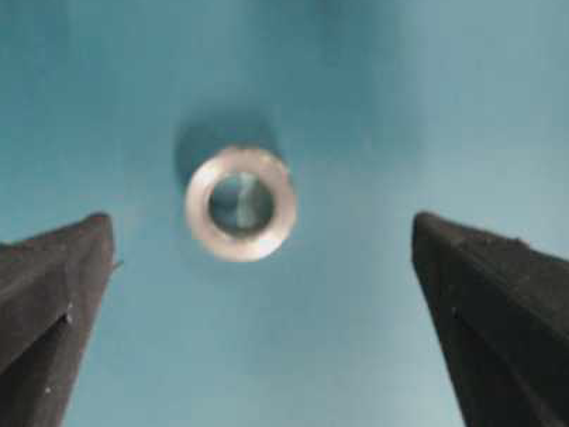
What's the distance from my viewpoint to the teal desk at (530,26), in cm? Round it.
About 20 centimetres

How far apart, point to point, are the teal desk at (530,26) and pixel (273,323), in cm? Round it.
About 9 centimetres

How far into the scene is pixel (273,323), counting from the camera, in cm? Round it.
About 21 centimetres

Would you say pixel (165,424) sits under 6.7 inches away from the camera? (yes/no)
No

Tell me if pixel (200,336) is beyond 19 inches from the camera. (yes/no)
No

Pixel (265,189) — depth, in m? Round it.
About 0.21 metres

